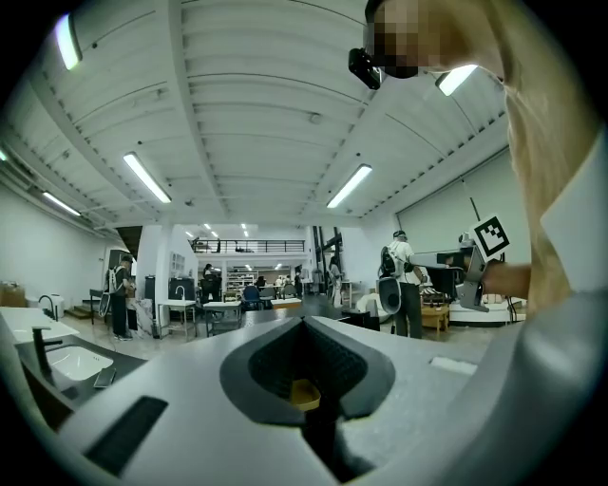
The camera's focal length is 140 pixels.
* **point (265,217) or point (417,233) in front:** point (417,233)
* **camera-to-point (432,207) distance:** 2.25 m
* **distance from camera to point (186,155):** 1.50 m
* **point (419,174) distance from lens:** 2.21 m
